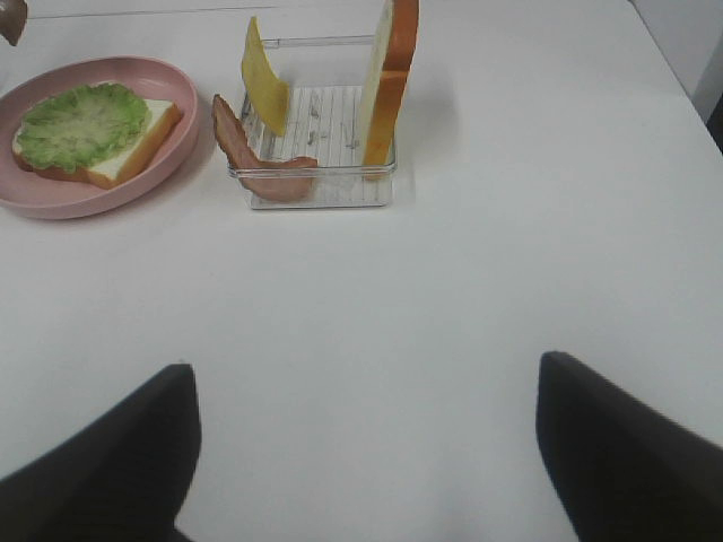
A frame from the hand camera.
Question: Say the depth of the surface at (x=83, y=140). (in centimetres)
Answer: 50.3 centimeters.

Question: Please compute the straight-line distance between the surface at (x=27, y=303) and the surface at (x=285, y=346). (in centimetres)
Answer: 20.4 centimeters.

Question: how far the surface at (x=357, y=175) from the surface at (x=711, y=283)
(in centimetres)
Answer: 27.0 centimeters.

